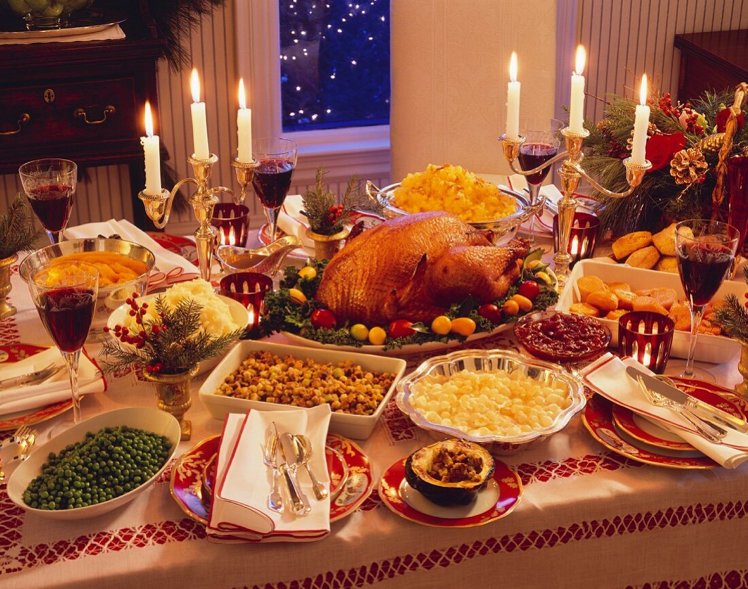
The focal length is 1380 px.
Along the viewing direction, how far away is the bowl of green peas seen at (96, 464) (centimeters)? 180.1cm
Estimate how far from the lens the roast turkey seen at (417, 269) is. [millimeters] 2191mm
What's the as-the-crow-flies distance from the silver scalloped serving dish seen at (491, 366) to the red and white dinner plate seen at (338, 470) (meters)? 0.337m
